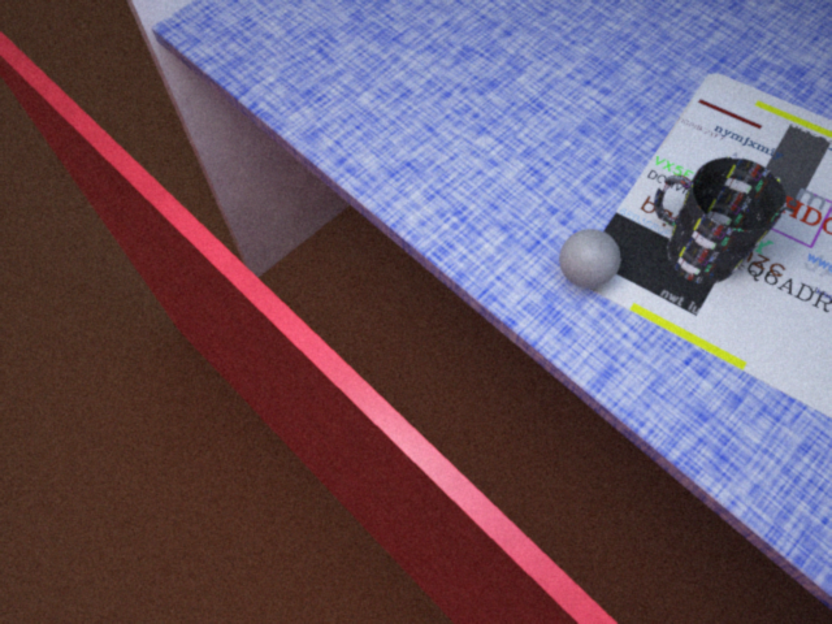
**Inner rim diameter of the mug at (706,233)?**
9 centimetres

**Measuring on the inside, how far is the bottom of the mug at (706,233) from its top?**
11 centimetres

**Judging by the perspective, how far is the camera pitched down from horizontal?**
62 deg

